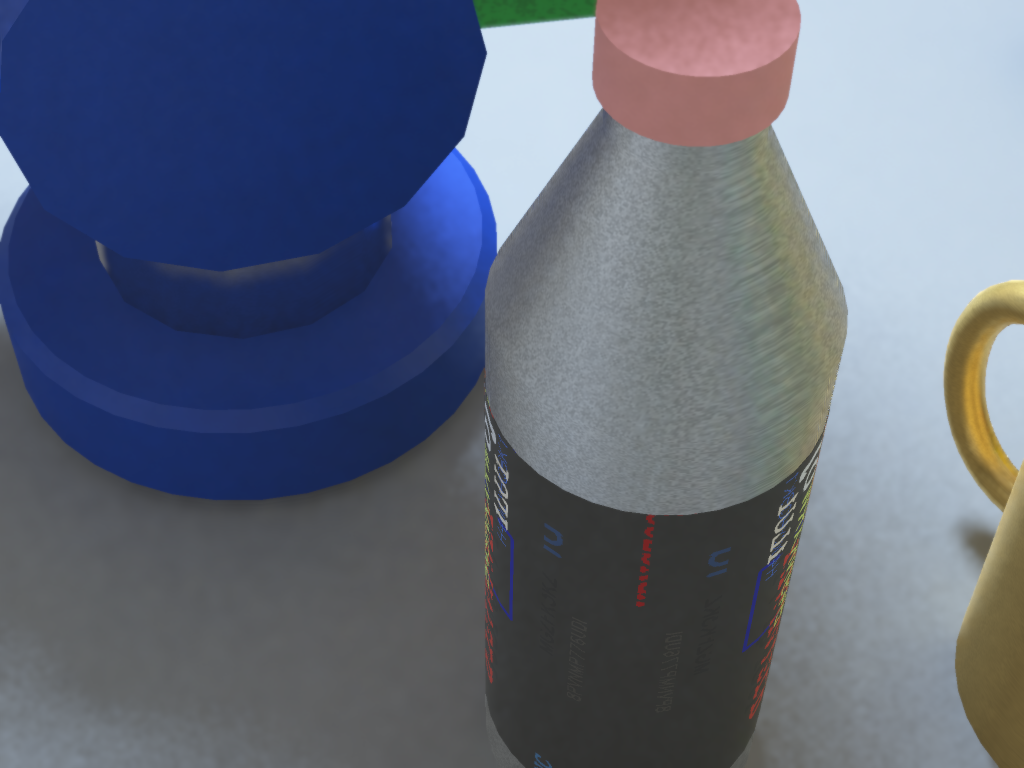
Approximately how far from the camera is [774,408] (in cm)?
28.2

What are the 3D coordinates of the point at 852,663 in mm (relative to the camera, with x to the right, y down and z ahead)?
(82, 67, 416)

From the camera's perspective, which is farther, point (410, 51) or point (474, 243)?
point (474, 243)

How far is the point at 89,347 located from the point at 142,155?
0.085 m

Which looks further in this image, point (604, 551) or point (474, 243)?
point (474, 243)

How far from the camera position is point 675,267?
10.51 inches

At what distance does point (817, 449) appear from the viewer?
1.012 feet

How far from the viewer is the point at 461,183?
18.66 inches

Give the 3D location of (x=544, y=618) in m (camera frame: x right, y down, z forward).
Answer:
(0.006, 0.045, 0.331)

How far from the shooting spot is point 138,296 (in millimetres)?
437

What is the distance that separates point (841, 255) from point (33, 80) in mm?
254

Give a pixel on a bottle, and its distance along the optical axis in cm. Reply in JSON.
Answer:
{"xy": [655, 402], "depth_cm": 27.7}

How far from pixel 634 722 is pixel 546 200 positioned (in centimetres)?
11.8

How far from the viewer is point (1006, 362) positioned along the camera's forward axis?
0.480 m

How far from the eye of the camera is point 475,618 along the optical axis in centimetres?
42.3

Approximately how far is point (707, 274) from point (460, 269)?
190 mm

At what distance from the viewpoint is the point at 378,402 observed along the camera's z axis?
43.0 centimetres

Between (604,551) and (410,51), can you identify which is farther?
(410,51)
